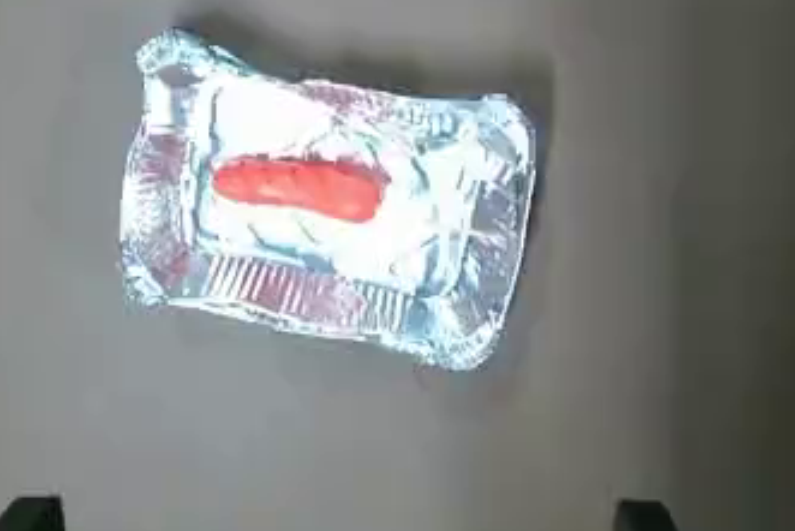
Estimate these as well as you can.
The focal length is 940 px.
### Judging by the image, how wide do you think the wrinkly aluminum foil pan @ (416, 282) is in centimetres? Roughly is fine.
14 cm.

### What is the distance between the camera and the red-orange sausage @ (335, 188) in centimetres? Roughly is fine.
53 cm.

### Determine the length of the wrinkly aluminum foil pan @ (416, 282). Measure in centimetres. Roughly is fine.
22 cm.

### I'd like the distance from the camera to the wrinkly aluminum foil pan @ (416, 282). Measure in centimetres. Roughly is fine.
55 cm.

